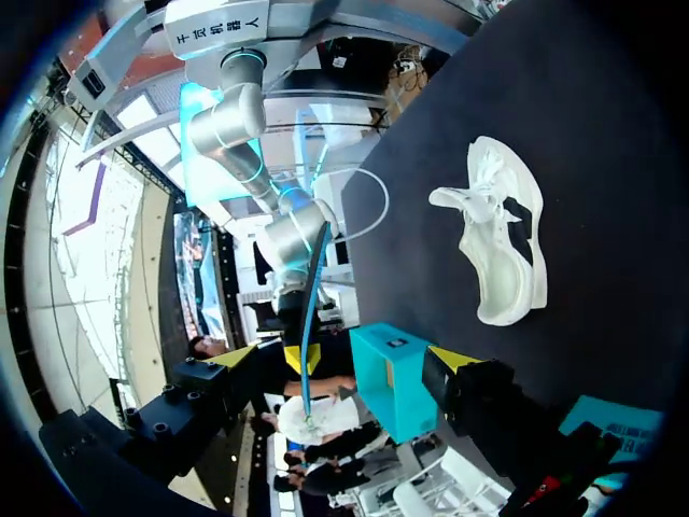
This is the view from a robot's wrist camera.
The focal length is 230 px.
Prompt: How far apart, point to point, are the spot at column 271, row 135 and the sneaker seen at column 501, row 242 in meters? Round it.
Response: ~4.0 m

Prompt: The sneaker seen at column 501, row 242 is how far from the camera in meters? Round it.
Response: 0.2 m, roughly.

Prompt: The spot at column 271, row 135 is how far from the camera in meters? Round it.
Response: Looks like 3.3 m.

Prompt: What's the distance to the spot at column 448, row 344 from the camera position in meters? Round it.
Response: Estimated at 0.5 m.

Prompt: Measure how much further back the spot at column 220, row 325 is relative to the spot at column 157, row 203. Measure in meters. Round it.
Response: Depth difference is 1.5 m.

